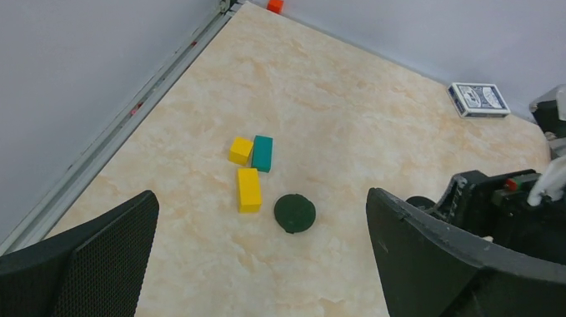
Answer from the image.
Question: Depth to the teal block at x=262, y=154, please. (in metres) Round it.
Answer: The teal block at x=262, y=154 sits about 0.49 metres away.

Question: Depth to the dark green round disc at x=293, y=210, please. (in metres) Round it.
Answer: The dark green round disc at x=293, y=210 sits about 0.45 metres away.

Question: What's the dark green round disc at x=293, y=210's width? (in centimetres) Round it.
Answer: About 5 centimetres, judging by the image.

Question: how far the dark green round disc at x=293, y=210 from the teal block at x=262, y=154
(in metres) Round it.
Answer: Somewhere around 0.09 metres.

